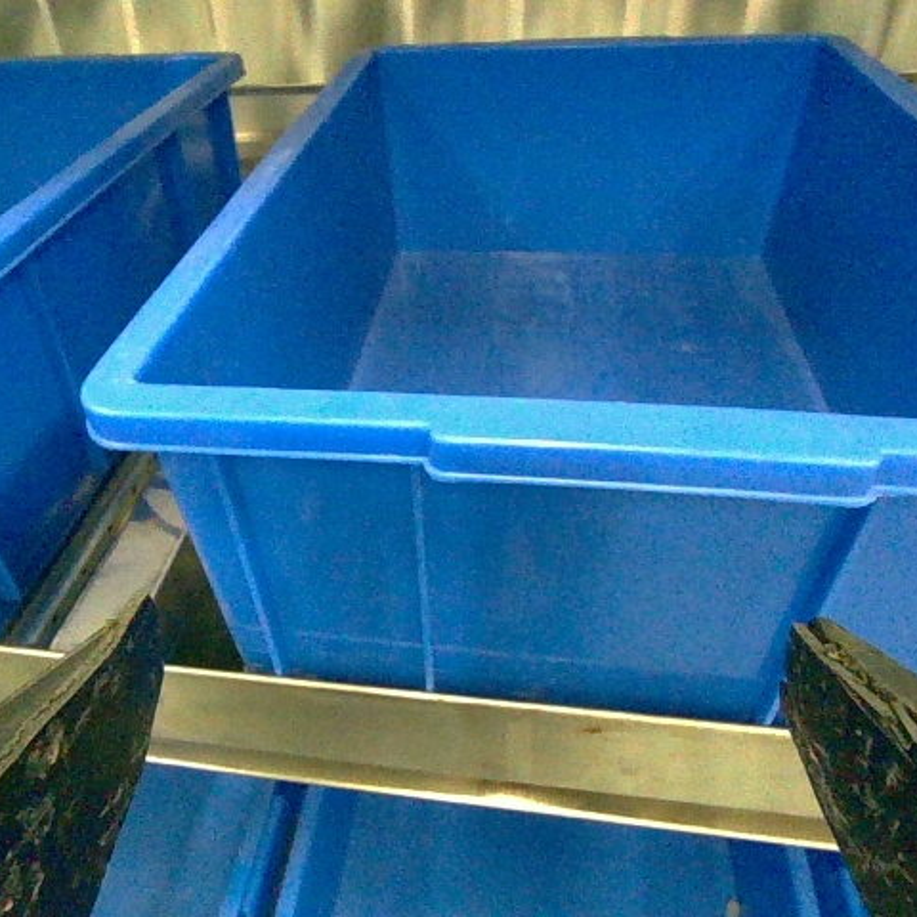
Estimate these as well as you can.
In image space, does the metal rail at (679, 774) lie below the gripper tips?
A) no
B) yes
B
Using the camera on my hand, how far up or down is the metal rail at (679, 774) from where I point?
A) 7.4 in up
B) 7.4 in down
B
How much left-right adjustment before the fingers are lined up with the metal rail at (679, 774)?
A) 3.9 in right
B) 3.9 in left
A
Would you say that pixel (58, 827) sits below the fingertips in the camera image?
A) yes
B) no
A
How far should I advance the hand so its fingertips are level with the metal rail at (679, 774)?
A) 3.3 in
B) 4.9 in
B
